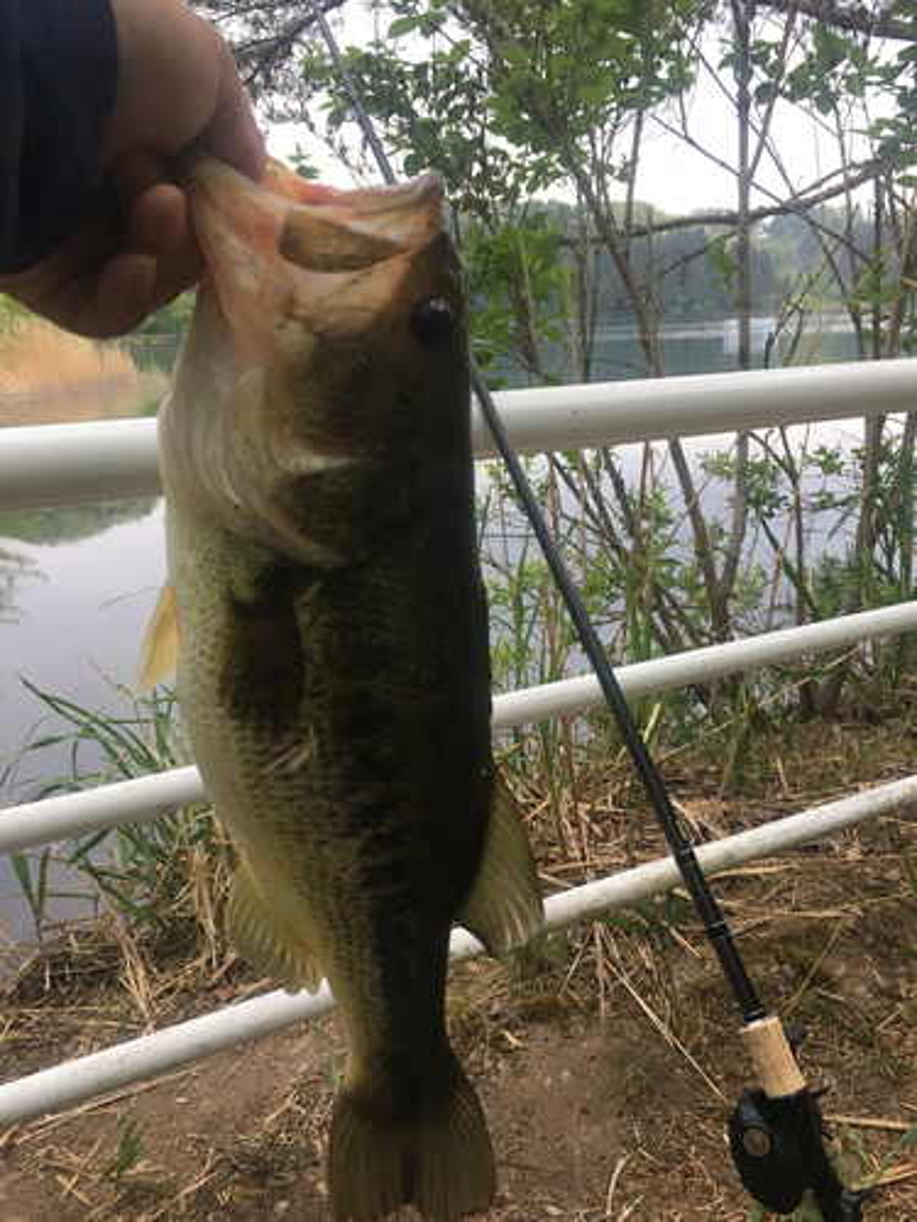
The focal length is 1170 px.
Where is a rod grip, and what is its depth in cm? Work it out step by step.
Pixel: (773, 1059)
Opposite edges: (756, 1022), (786, 1096)
Span in pixels = √((786 − 756)² + (1096 − 1022)²) = 80 px
True span ≈ 5.0 cm
Depth = focal length × true span ÷ span in pixels = 1170 × 5.0 ÷ 80 = 73.1 cm
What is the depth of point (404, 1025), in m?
0.657
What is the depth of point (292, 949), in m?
0.656
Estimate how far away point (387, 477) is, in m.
0.597
